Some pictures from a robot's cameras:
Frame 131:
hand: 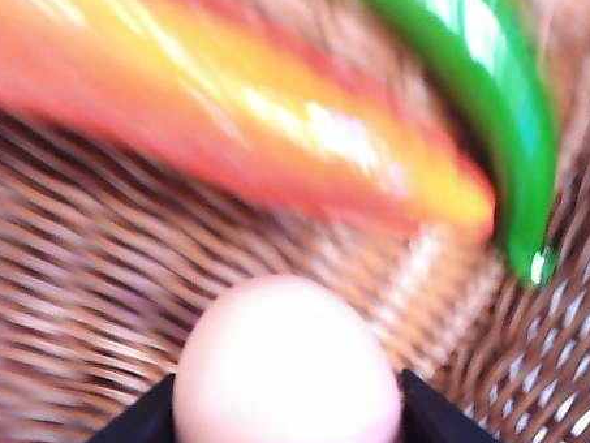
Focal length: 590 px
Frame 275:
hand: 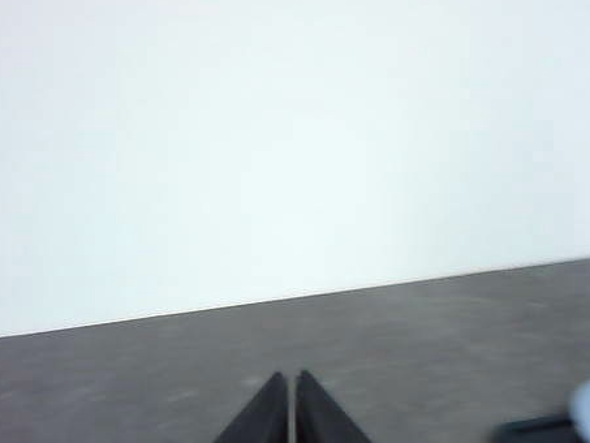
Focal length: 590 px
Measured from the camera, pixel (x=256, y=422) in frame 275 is 3.9 inches away.
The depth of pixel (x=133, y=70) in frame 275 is 27.6 inches.
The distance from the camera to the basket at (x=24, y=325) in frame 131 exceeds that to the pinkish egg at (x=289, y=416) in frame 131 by 3.3 inches.
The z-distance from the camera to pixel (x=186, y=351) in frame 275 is 27.5 inches.
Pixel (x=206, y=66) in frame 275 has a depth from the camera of 28.4 inches.
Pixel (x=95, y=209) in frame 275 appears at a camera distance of 28.8 inches.
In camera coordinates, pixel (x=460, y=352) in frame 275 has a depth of 26.3 inches.
